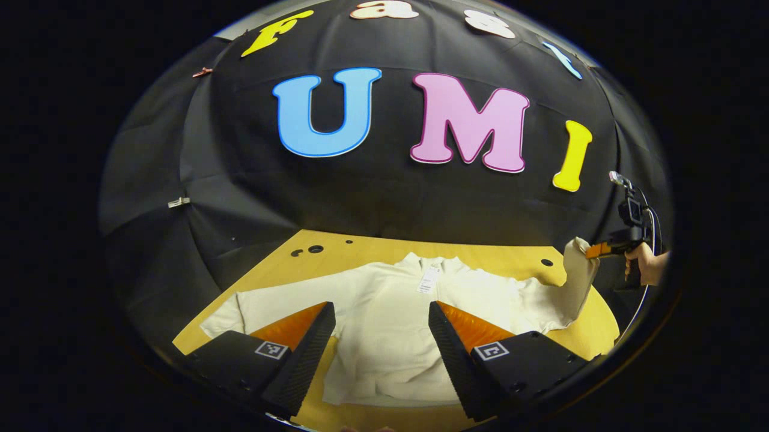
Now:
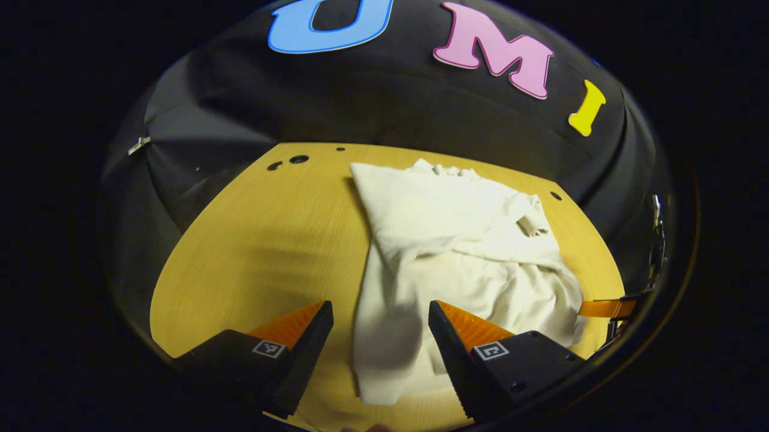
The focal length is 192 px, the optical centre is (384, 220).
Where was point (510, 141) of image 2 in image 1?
[494, 222]
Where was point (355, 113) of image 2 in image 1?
[358, 212]
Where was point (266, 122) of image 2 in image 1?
[288, 208]
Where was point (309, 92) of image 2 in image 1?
[321, 194]
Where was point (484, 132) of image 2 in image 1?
[467, 219]
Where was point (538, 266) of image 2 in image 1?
hidden
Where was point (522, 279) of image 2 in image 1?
hidden
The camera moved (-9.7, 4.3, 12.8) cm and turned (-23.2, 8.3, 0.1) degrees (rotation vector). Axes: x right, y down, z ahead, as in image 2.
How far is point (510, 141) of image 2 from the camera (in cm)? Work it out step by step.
Same point in image 1: (494, 222)
Lens distortion: too large to triangulate
Depth by eye: about 44.3 cm
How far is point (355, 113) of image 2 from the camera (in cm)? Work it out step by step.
Same point in image 1: (358, 212)
Lens distortion: too large to triangulate
Depth by eye: about 41.9 cm
